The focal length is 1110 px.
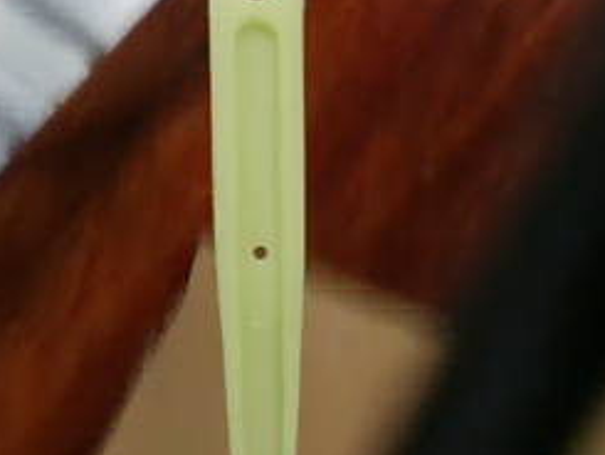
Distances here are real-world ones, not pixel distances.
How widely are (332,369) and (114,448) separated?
70 mm

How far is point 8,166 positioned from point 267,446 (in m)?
0.211

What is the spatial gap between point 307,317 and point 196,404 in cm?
4.2

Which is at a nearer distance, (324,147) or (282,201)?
(282,201)

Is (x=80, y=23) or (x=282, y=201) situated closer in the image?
(x=282, y=201)

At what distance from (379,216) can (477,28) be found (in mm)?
68

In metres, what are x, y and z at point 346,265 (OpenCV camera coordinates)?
(0.014, 0.012, 0.344)

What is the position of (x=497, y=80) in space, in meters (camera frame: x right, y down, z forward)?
(0.061, -0.046, 0.353)

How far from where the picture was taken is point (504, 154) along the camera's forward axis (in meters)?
0.349

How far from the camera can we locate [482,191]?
347 mm

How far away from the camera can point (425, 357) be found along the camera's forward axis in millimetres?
337

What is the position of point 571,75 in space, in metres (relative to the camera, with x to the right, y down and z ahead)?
(0.084, -0.048, 0.352)

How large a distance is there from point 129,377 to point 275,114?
0.192 meters

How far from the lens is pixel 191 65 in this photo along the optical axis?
0.356 meters

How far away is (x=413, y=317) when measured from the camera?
1.113 feet

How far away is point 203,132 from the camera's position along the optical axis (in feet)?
1.155

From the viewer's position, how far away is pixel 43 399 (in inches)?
13.42

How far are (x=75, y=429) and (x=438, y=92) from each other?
154mm

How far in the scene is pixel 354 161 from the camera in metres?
0.349

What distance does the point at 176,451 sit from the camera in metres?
0.334
